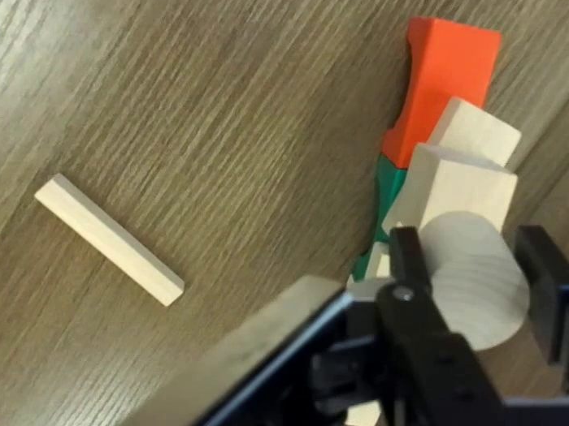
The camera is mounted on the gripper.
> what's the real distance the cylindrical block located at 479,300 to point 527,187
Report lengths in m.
0.156m
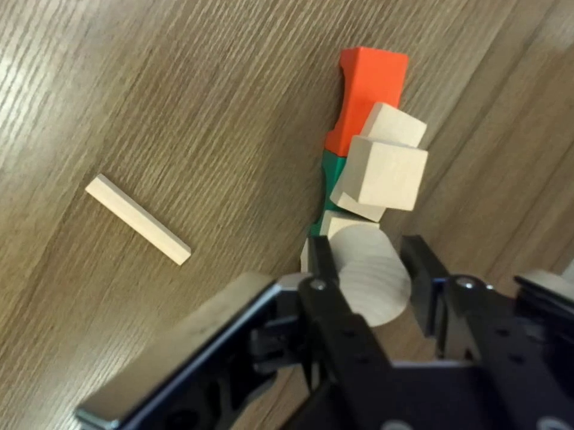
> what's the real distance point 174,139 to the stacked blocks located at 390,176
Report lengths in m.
0.131m
